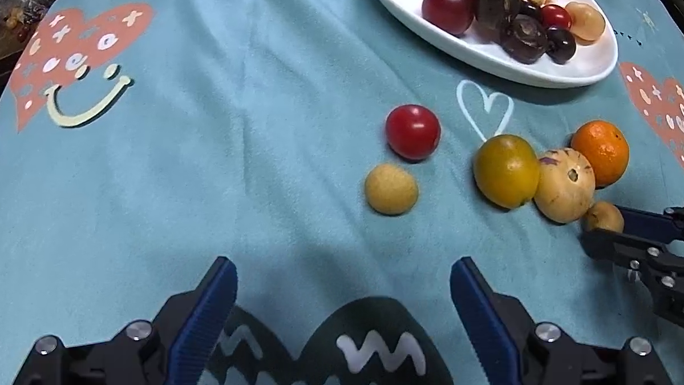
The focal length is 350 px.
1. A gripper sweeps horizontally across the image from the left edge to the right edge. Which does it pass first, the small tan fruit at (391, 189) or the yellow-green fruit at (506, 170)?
the small tan fruit
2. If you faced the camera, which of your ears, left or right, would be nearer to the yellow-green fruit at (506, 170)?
left
